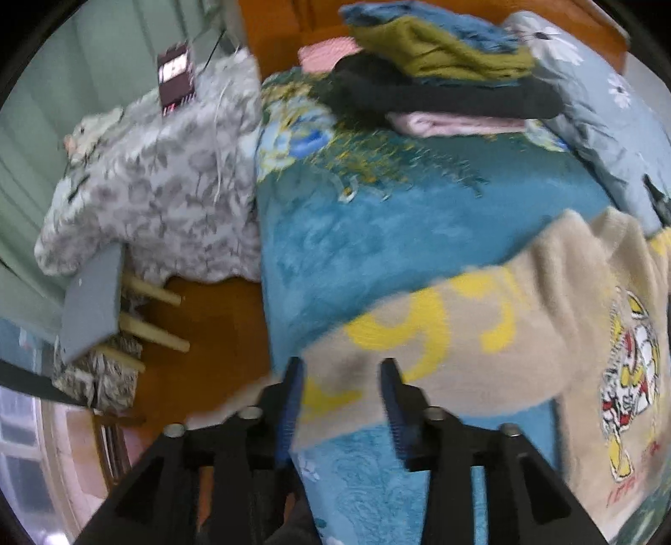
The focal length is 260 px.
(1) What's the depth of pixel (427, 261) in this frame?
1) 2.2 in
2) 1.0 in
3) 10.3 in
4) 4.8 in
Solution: 3
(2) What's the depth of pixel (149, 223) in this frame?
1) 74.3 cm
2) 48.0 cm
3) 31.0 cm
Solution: 2
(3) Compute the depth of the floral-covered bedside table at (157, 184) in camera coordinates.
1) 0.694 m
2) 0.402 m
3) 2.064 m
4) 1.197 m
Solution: 2
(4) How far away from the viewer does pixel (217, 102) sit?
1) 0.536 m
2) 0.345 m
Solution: 2
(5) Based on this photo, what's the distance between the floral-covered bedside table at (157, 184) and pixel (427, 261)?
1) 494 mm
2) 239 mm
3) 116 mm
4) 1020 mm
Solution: 1
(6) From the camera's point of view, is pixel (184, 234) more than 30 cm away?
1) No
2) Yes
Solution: 2
